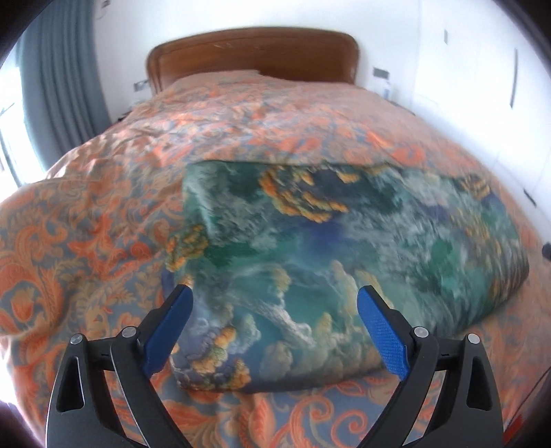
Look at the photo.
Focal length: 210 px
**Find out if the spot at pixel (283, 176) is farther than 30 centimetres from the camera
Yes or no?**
No.

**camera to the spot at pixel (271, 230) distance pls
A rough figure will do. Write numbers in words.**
Eighteen centimetres.

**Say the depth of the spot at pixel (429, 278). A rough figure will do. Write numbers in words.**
Fourteen centimetres.

